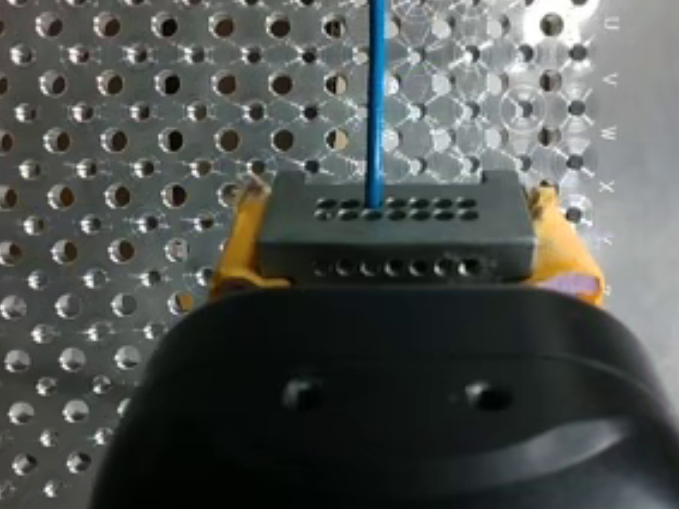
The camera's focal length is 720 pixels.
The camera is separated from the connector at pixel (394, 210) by 117mm.
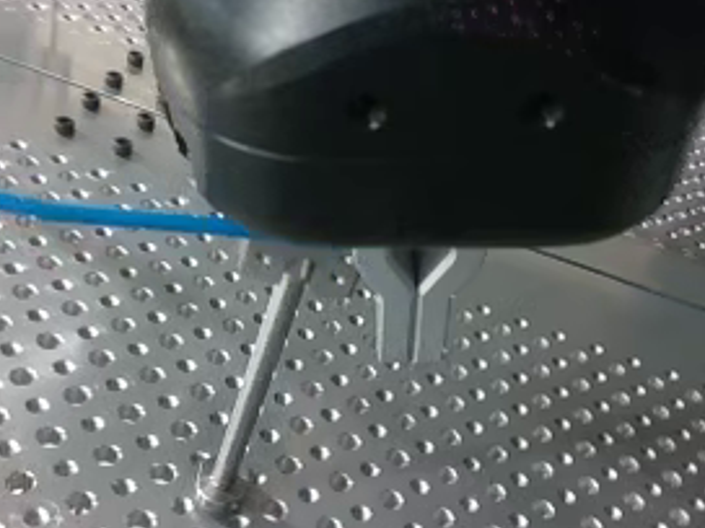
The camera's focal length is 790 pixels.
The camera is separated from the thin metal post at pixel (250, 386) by 229mm.
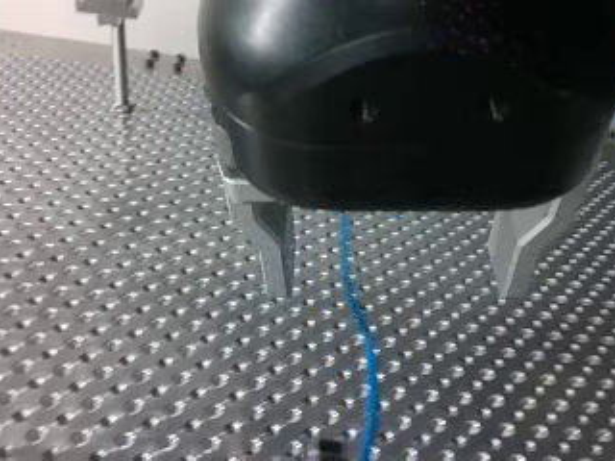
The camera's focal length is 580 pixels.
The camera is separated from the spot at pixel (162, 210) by 447mm.
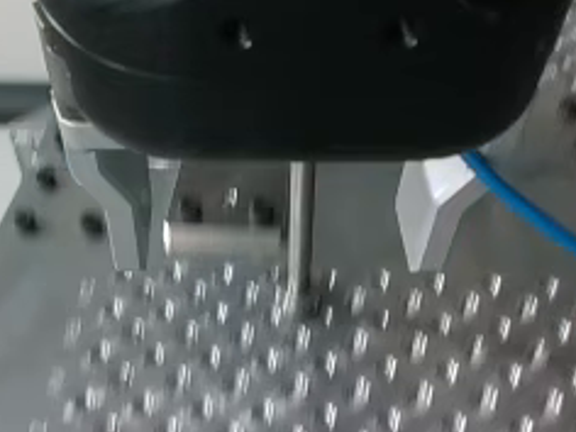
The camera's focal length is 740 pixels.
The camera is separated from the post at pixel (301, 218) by 251mm.
